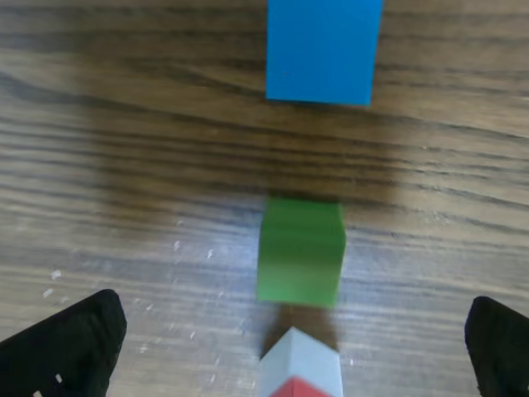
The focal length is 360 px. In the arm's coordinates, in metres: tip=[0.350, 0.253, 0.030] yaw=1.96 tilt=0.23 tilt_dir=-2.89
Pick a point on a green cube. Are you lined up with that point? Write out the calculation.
Green cube: pixel (300, 250)
Going straight down, the gripper lands at: (298, 277)
Offset right in the image ~ 0.001 m
Offset up in the image ~ 0.010 m
Image right, in the arm's axes = (cos(yaw), sin(yaw)) = (cos(1.96), sin(1.96)) = (-0.379, 0.925)
Image up, in the arm's axes = (-sin(yaw), cos(yaw)) = (-0.925, -0.379)
Move = offset right * image right + offset up * image up = 0.001 * (-0.379, 0.925) + 0.010 * (-0.925, -0.379) = (-0.010, -0.003) m
New position = tip + move = (0.350, 0.253) + (-0.010, -0.003) = (0.340, 0.250) m
Length of the move = sqrt((-0.010)**2 + (-0.003)**2) = 0.010 m
Lined up (within 0.02 m)? 0.010 < 0.02, so yes
